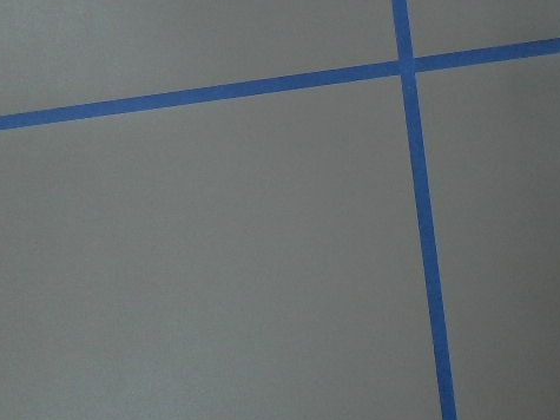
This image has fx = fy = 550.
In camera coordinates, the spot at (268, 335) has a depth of 38.8 centimetres.
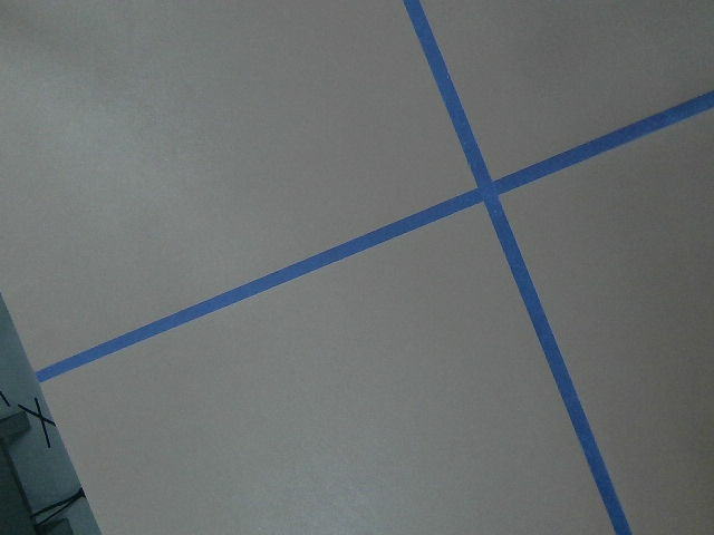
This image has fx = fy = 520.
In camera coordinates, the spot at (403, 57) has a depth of 35.3 centimetres.
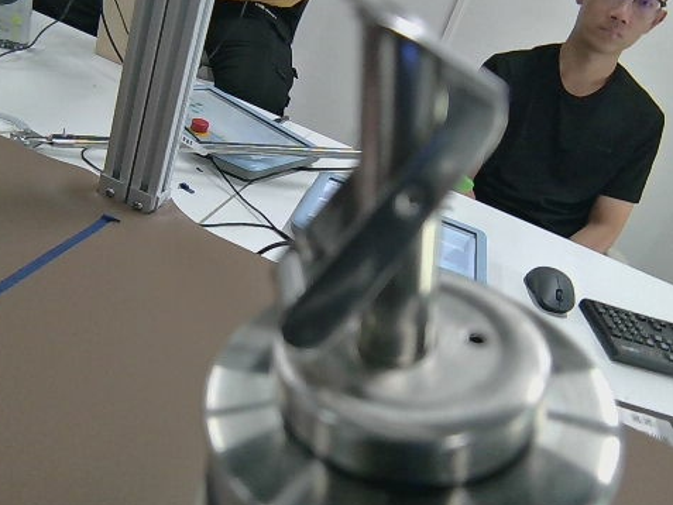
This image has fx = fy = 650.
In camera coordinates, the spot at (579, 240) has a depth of 153.8 centimetres.
